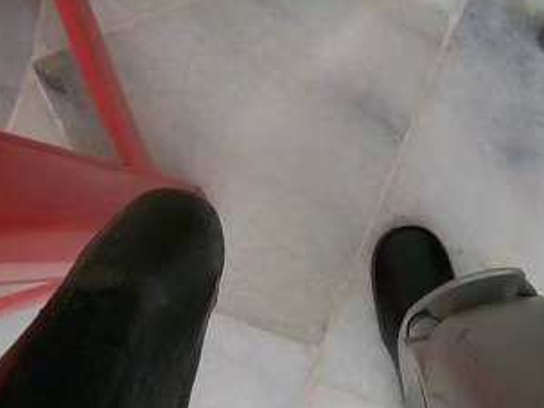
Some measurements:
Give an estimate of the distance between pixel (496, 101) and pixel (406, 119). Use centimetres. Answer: 8.0 centimetres
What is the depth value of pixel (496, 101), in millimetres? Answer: 619 millimetres
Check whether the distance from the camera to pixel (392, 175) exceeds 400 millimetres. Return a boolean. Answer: true
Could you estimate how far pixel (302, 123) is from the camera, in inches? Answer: 25.0 inches
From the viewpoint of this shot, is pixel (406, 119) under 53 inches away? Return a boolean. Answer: true
